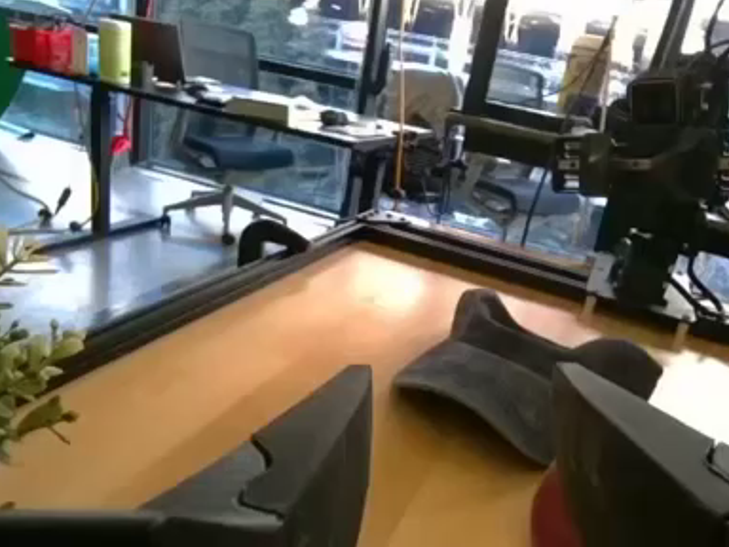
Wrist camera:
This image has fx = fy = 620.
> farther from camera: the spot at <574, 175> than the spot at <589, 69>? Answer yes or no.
no
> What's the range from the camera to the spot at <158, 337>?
0.51 meters
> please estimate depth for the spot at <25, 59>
2.52 meters
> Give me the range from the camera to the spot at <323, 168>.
3.58 meters
